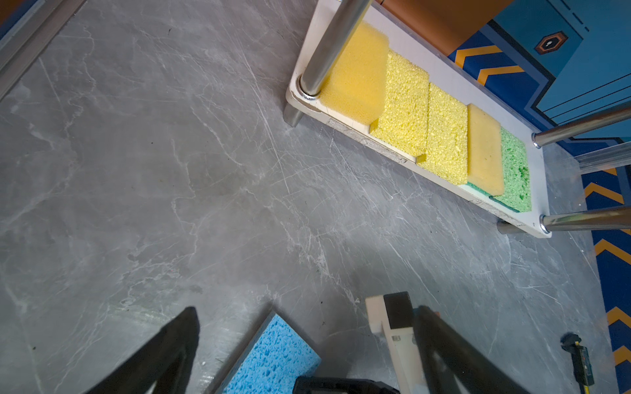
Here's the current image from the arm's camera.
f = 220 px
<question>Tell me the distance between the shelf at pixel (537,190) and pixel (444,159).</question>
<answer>26.2 centimeters</answer>
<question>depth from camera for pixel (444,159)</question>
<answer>28.6 centimeters</answer>
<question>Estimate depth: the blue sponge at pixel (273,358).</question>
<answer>22.2 centimeters</answer>
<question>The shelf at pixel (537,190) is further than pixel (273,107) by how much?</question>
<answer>9.6 centimeters</answer>
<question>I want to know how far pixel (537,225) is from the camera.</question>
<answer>36.9 centimeters</answer>
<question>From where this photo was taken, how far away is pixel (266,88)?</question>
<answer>30.0 centimeters</answer>
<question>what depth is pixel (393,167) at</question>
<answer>35.6 centimeters</answer>
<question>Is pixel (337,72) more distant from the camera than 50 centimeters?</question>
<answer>no</answer>
